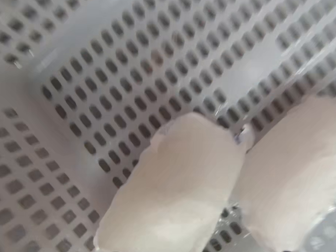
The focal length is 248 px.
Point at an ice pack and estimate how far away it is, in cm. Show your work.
Pixel: (172, 188)
Opposite edges: (130, 174), (223, 210)
Apparent size = √((223 − 130)² + (210 − 174)²) = 100 px
Real size ≈ 5.9 cm
Depth = focal length × real size ÷ apparent size = 248 × 5.9 ÷ 100 = 14.6 cm
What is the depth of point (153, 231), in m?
0.141
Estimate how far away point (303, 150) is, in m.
0.137
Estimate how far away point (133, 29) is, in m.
0.176
